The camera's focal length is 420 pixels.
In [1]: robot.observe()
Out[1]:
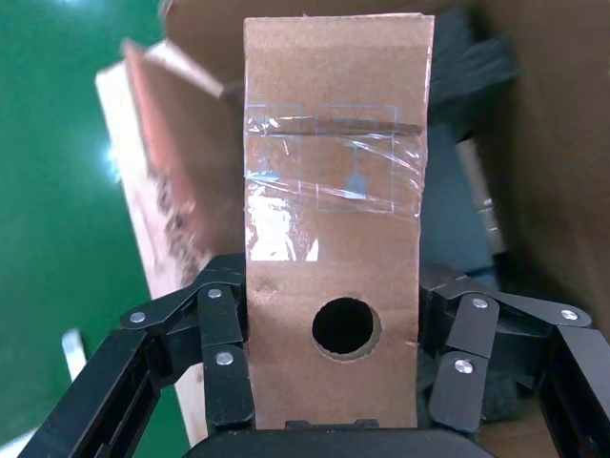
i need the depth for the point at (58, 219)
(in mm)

524

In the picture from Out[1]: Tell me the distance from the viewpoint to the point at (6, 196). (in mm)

542

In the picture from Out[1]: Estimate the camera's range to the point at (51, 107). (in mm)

525

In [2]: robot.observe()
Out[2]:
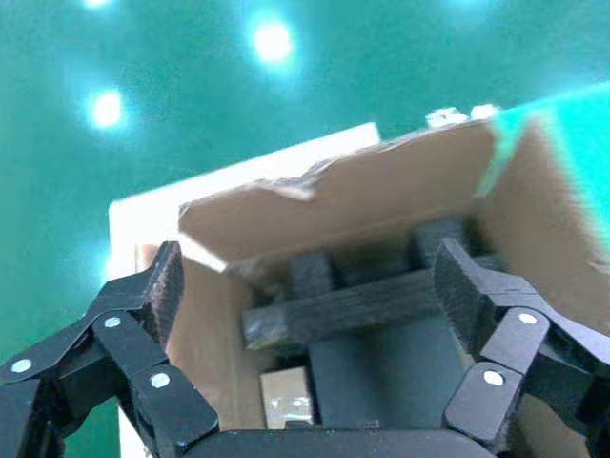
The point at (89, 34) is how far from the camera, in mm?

547

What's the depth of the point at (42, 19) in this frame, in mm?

571

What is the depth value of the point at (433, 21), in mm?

454

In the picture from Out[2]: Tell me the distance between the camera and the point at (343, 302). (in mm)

295

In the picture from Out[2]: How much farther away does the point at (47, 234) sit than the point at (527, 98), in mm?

73

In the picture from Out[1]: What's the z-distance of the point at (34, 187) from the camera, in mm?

532

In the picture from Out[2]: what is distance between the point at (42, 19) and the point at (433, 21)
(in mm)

532

